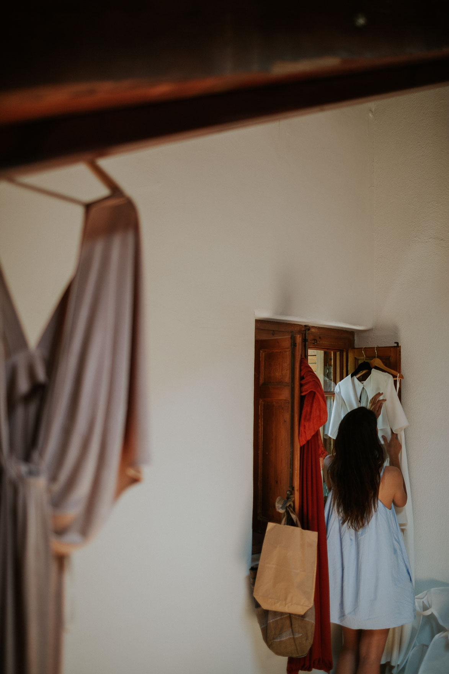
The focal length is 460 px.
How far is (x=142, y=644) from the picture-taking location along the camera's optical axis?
1.94 meters

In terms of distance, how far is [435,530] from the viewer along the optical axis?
110 inches

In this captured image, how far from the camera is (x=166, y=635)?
2018 mm

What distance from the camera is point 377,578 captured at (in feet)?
7.84

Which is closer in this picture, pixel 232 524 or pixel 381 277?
pixel 232 524

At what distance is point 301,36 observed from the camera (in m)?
0.67

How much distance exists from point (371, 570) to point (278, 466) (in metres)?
0.70

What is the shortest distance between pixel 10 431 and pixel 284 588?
70.0 inches

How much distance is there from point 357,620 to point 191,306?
1.80 m

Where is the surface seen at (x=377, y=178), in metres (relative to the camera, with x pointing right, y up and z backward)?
(1.07, 1.10, -3.23)

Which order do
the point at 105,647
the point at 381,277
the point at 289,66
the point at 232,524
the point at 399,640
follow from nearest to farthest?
the point at 289,66 < the point at 105,647 < the point at 232,524 < the point at 399,640 < the point at 381,277

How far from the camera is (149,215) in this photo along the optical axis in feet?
6.77

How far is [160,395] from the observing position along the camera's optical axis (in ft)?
6.77

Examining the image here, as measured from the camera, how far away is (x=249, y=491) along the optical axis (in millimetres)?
2367

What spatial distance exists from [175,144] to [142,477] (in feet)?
5.80

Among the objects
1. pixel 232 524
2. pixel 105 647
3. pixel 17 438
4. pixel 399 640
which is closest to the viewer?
pixel 17 438

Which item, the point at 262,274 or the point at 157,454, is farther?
the point at 262,274

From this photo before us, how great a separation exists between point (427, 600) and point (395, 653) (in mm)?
367

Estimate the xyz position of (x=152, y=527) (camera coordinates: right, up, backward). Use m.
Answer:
(-0.31, -0.82, -2.00)

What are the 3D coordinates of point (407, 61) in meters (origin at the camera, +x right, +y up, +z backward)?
(0.32, 0.48, -0.82)

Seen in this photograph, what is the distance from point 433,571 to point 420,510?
0.35 metres

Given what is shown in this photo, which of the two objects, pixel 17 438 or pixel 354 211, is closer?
pixel 17 438

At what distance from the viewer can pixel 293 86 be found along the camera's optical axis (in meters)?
0.76
